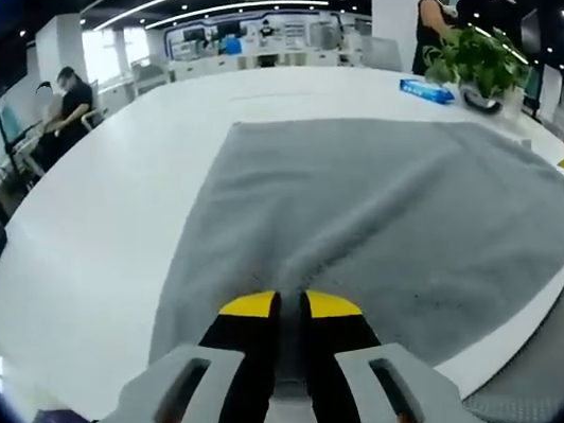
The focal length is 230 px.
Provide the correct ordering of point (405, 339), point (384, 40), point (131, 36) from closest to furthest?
point (405, 339) < point (384, 40) < point (131, 36)

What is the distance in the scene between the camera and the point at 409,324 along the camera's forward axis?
10.7 cm

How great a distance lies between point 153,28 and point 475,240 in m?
6.89

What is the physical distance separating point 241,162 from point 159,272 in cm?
15.3

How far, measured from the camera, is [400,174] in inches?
8.63

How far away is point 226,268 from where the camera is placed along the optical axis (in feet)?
0.48

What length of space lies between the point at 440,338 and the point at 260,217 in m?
0.16

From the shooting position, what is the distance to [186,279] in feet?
0.46

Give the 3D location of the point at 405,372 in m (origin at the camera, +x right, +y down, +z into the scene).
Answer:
(0.037, 0.050, 0.047)

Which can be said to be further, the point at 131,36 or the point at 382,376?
the point at 131,36

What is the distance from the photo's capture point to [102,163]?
295mm

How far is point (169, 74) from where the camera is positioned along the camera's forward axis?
197.8 cm

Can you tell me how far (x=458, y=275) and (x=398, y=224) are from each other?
2.67 inches

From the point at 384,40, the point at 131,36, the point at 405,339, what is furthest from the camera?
the point at 131,36

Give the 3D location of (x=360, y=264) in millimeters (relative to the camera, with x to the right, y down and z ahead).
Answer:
(53, 36, 144)

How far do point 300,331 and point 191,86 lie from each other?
0.92 meters

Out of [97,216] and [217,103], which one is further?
[217,103]

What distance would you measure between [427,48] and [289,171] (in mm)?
750

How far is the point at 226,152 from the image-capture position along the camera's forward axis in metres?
0.27

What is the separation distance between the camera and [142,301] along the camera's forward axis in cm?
12.6

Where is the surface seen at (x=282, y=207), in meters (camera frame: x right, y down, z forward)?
(0.000, -0.004, 0.191)

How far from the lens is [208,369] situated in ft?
0.18

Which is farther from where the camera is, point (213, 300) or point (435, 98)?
point (435, 98)
